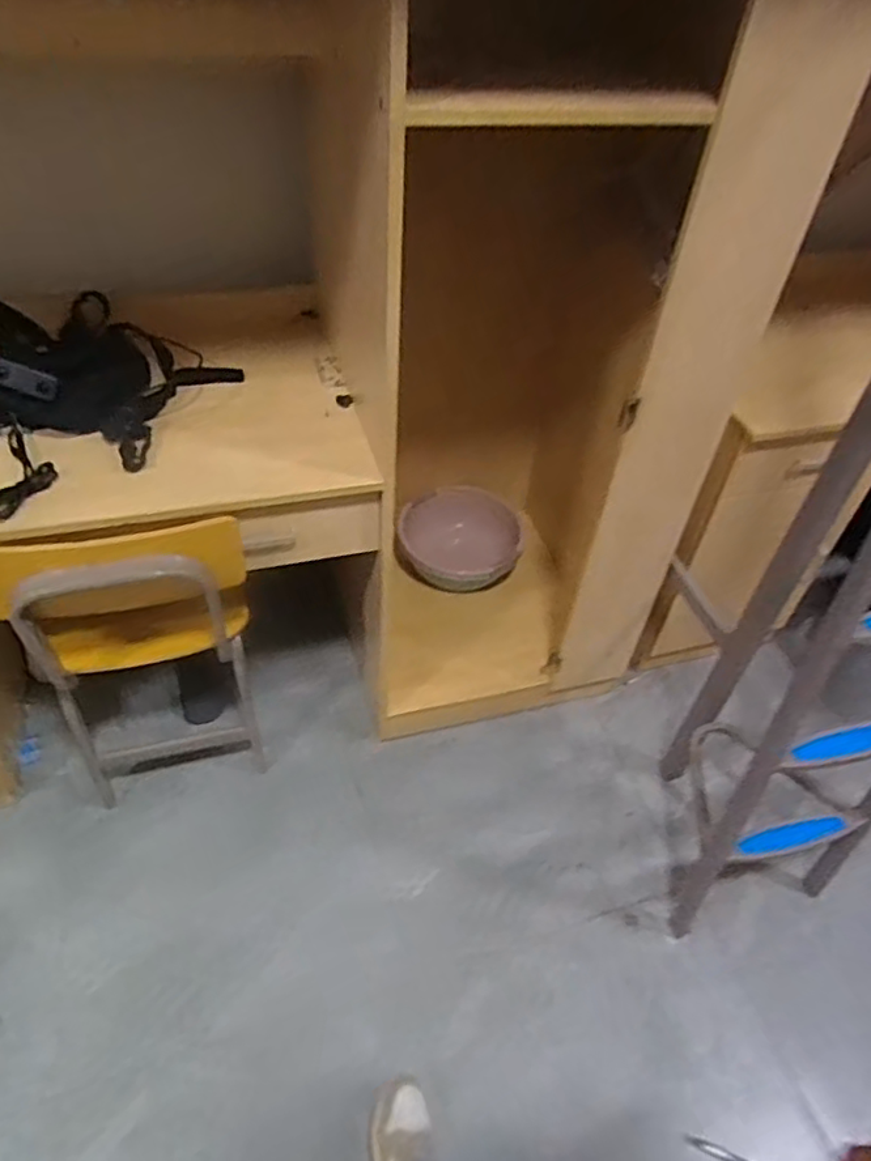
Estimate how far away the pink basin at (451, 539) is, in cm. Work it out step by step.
Edge pixels: (396, 539), (522, 539)
Real size ≈ 31.2 cm
Size in pixels = 522 - 396 = 126 px
Focal length ≈ 730 px
Distance = focal length * real size / size in pixels = 730 * 31.2 / 126 = 180.8 cm
